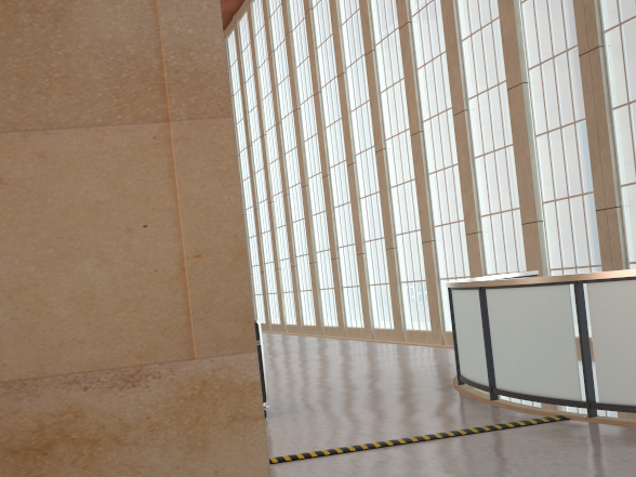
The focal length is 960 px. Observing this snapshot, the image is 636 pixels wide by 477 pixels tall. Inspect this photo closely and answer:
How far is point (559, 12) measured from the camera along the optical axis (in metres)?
23.1

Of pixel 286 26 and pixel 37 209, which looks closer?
pixel 37 209

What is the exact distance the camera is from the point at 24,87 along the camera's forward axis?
7954mm

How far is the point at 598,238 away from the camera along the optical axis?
22.0 m

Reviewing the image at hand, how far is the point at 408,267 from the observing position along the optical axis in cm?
3319

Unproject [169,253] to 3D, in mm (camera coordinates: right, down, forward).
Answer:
(-1284, 131, 8196)

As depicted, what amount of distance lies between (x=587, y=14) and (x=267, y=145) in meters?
29.4

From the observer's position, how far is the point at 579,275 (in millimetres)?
11685

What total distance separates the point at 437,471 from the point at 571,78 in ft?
50.1

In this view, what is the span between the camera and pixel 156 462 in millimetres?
7998

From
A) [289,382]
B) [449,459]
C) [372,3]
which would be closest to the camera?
[449,459]

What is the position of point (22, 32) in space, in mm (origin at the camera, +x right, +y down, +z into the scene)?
(-2484, -1724, 7986)

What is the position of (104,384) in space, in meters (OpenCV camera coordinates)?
(-1.80, 1.23, 7.92)

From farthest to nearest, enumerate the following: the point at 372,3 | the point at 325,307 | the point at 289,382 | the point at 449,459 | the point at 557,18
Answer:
1. the point at 325,307
2. the point at 372,3
3. the point at 557,18
4. the point at 289,382
5. the point at 449,459

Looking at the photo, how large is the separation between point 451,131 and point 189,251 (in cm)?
2171

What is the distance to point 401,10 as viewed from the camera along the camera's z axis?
31.5m

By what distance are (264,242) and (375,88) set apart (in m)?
19.8

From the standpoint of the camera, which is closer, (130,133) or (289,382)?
(130,133)

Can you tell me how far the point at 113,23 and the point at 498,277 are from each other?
12932 mm

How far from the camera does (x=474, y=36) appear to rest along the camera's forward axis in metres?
27.2

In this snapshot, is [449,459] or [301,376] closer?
[449,459]

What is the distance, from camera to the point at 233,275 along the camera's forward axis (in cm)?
831

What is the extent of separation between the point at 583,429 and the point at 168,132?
237 inches
